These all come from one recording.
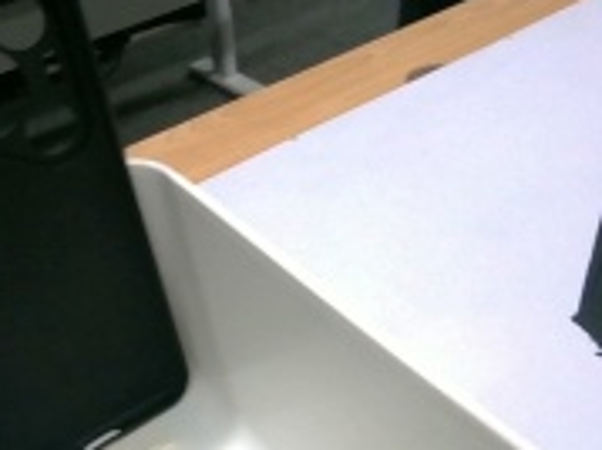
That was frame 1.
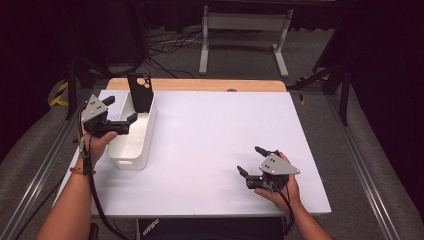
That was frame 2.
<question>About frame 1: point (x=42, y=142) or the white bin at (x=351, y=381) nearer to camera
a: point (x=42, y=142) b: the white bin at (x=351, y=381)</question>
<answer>b</answer>
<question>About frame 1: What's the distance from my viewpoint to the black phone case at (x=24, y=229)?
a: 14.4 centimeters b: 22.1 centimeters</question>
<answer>b</answer>
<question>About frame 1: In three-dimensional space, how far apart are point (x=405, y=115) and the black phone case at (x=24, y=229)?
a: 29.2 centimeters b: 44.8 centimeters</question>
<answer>a</answer>
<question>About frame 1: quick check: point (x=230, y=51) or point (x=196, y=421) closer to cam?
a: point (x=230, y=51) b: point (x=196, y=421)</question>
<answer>b</answer>
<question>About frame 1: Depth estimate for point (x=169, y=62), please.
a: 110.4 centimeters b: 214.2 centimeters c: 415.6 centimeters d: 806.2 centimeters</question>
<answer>b</answer>
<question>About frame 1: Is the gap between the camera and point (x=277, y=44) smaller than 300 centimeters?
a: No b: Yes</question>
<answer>b</answer>
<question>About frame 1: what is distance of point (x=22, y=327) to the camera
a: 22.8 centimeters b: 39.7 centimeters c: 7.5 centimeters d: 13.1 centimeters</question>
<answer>a</answer>
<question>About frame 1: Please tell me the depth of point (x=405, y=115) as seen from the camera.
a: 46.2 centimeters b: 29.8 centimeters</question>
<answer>a</answer>
